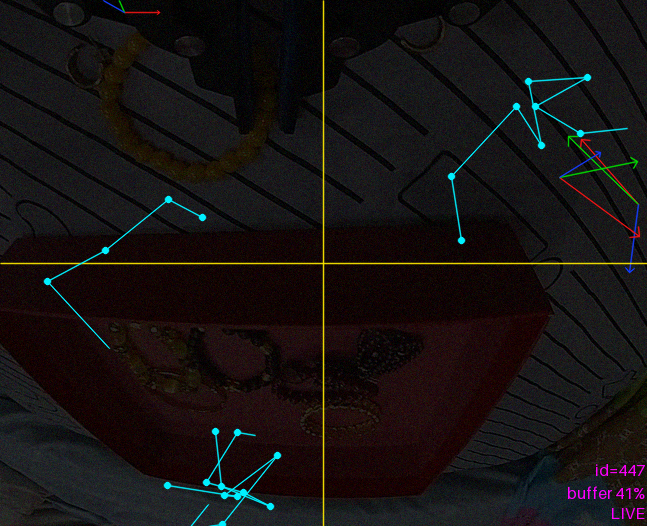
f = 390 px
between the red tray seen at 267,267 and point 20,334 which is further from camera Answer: Point 20,334 is deeper.
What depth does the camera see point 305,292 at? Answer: That's 12.5cm.
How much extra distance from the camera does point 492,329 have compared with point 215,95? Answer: Estimated 4.6cm.
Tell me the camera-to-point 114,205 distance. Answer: About 14.8cm from the camera.
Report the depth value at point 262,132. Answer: Depth: 12.6cm.
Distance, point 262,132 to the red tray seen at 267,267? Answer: Somewhere around 4.7cm.
